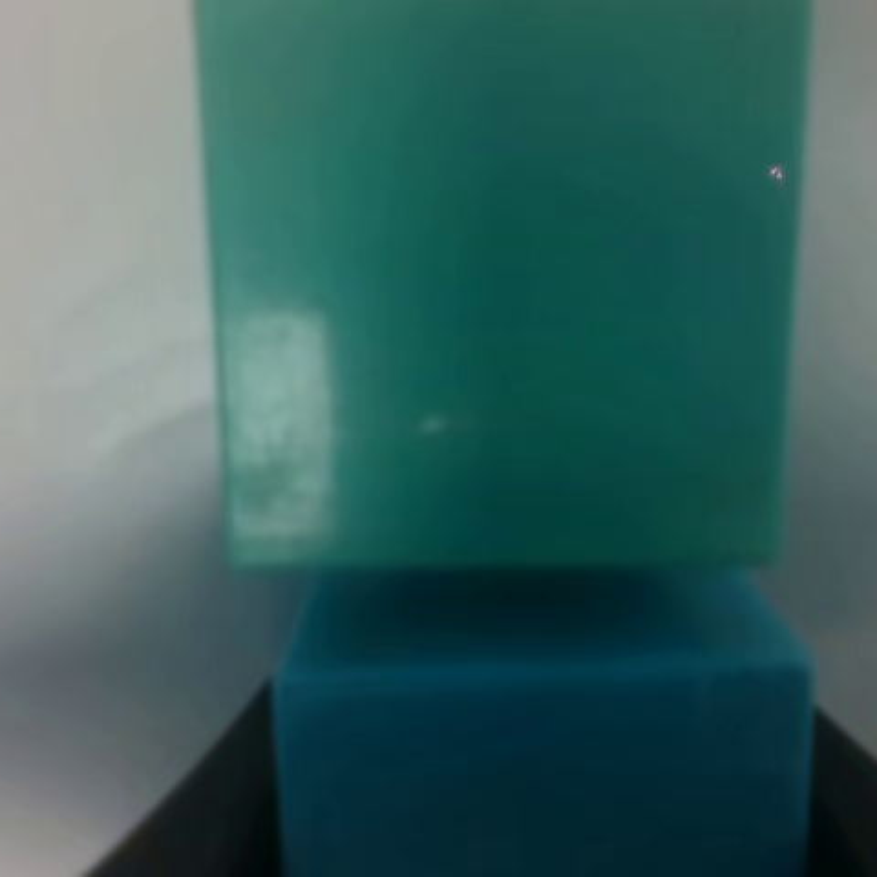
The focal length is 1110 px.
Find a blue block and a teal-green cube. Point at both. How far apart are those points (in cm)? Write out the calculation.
Blue block: at (554, 722), depth ≈ 9.2 cm
Teal-green cube: at (507, 218), depth ≈ 8.4 cm
Difference in the image plane ≈ 4.0 cm
Depth difference = 9.2 - 8.4 = 0.8 cm
Total distance = sqrt(difference in the image plane^2 + depth difference^2) = sqrt(4.0^2 + 0.8^2) = 4.1 cm
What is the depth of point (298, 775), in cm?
9.2
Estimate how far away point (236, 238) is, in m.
0.083
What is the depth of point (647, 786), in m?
0.094
